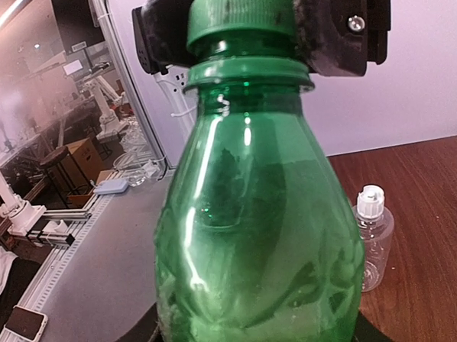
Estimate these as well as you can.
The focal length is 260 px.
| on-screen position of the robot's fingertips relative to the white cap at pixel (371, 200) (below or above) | Below |
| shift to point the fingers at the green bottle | Right 1mm, up 50mm |
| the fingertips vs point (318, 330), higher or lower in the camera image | Higher |
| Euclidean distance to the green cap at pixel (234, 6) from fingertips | 98mm |
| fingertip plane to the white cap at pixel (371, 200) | 165mm |
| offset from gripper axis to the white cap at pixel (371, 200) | Right 137mm, down 65mm |
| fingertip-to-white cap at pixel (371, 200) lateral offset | Right 137mm |
